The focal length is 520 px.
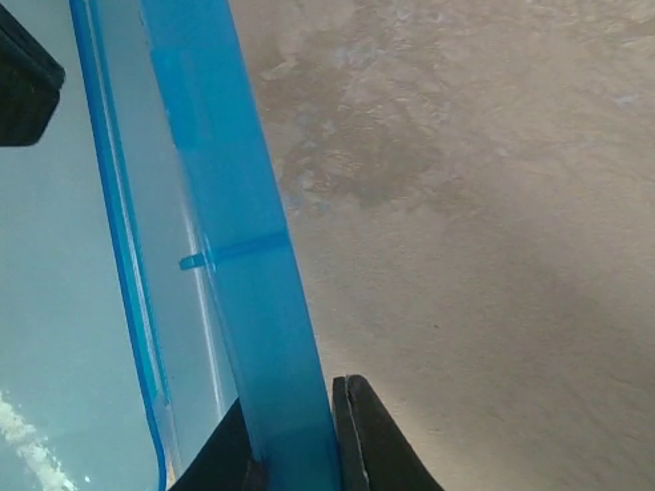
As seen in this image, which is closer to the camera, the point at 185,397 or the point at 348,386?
the point at 348,386

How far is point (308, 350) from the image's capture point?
0.239ft

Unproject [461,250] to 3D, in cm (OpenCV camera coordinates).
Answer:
(4.8, 0.2, 19.0)

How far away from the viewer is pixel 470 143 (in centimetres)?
19.8

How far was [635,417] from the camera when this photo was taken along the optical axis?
0.18m

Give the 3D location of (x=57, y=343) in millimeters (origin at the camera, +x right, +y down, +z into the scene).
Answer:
(-95, 35, 180)

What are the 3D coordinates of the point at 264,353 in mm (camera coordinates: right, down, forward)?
(-9, 15, 71)

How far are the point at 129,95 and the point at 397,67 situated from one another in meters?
0.10

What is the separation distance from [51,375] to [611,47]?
0.24 m

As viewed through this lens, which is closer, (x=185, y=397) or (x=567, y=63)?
(x=185, y=397)

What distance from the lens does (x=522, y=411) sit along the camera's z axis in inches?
7.00

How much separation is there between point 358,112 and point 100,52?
10.5cm

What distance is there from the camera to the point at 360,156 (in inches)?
7.79

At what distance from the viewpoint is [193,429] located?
0.536 feet

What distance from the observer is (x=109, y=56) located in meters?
0.20

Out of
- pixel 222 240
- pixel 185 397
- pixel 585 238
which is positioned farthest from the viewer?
pixel 585 238

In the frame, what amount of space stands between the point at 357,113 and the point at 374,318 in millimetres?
79

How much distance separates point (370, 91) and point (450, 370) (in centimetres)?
10.8

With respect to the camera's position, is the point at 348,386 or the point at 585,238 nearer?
the point at 348,386

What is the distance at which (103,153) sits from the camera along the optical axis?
197 millimetres

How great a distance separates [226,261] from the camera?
71 mm

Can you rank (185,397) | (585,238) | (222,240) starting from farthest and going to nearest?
(585,238) → (185,397) → (222,240)

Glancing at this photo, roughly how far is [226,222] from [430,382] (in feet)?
0.42
